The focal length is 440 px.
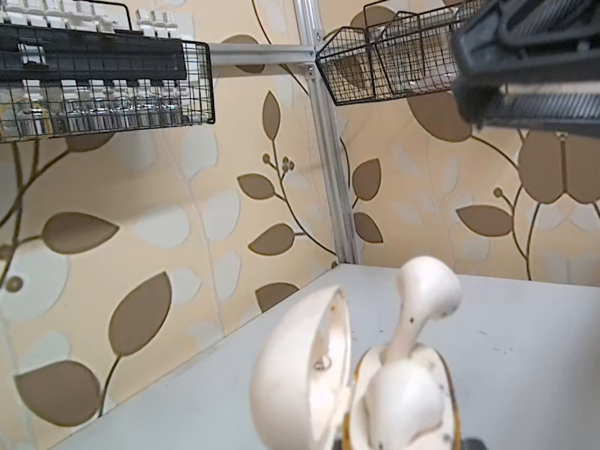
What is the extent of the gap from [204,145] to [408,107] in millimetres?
366

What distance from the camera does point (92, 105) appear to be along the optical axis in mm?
489

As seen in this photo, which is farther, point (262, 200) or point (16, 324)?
point (262, 200)

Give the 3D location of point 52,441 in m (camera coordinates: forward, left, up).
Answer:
(0.633, 0.289, -0.246)

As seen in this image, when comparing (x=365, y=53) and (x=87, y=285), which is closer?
(x=87, y=285)

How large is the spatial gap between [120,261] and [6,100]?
27.7 cm

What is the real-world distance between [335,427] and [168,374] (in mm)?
692

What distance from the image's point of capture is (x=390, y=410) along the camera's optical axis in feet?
0.25

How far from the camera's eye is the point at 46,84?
0.46m

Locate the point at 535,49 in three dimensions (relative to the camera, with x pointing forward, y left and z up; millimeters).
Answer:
(107, -63, 44)

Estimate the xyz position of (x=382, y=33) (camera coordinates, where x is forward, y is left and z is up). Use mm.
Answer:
(746, -147, 311)

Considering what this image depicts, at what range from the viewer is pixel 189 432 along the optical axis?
550mm

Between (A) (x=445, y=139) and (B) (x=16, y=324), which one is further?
(A) (x=445, y=139)

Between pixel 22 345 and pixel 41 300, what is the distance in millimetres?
49

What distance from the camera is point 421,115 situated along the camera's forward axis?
2.625 feet

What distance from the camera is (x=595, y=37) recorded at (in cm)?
9.7

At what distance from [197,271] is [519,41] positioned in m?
0.69

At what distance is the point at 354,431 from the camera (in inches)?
3.16

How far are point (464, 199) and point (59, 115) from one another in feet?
2.01

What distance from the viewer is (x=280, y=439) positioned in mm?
78

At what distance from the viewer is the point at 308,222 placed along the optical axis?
92.7 cm

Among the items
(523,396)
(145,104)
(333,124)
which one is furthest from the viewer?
(333,124)

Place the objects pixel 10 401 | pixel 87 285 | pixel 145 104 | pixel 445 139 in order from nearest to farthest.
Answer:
pixel 145 104 → pixel 10 401 → pixel 87 285 → pixel 445 139
